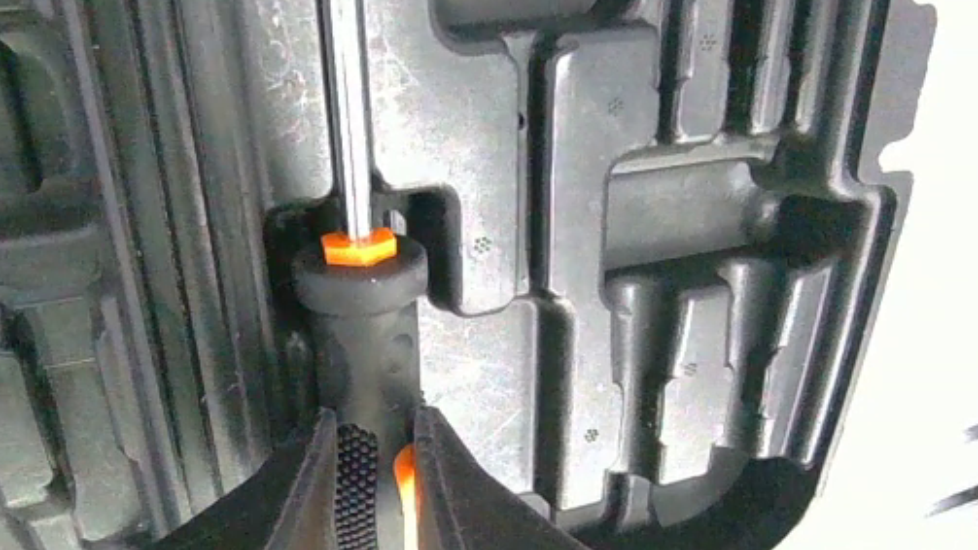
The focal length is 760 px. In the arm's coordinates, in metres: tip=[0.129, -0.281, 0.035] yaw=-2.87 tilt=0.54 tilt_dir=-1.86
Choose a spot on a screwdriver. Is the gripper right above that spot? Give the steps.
Screwdriver: pixel (360, 282)
Spot straight below the gripper: (370, 425)
Offset right in the image ≈ -0.004 m
Offset up in the image ≈ 0.032 m
Image right, in the arm's axes = (cos(yaw), sin(yaw)) = (cos(-2.87), sin(-2.87)) = (-0.963, -0.268)
Image up, in the arm's axes = (-sin(yaw), cos(yaw)) = (0.268, -0.963)
Move = offset right × image right + offset up × image up = -0.004 × (-0.963, -0.268) + 0.032 × (0.268, -0.963) = (0.012, -0.030) m
New position = tip + move = (0.129, -0.281) + (0.012, -0.030) = (0.141, -0.311) m
Distance to move = √(0.012² + (-0.030)²) = 0.032 m
Lined up (within 0.02 m)? 0.032 ≥ 0.02, so no
